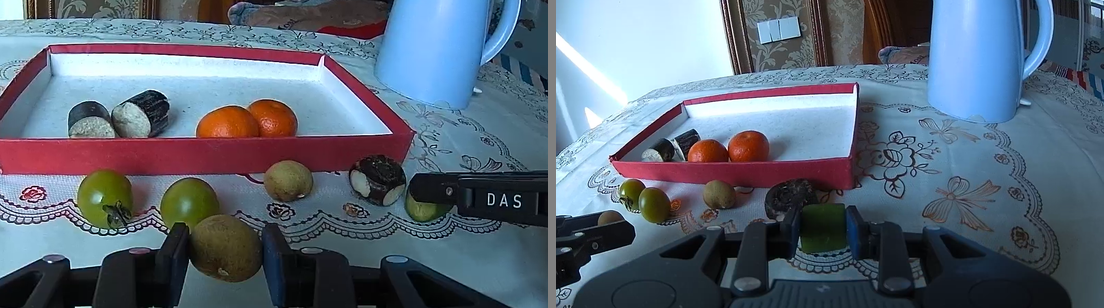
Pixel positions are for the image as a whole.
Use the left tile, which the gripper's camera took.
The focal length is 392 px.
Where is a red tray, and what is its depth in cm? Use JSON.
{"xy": [198, 155], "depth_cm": 25.0}
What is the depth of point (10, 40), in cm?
49.6
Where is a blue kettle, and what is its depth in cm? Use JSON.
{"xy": [444, 16], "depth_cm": 41.1}
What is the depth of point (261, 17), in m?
1.157
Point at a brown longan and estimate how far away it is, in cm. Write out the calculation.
Pixel: (225, 247)
Opposite edges: (224, 214), (226, 282)
Apparent size = √((226 − 224)² + (282 − 214)²) = 68 px
Actual size ≈ 2.5 cm
Depth = focal length × actual size ÷ apparent size = 392 × 2.5 ÷ 68 = 14.4 cm
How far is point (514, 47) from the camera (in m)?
2.662
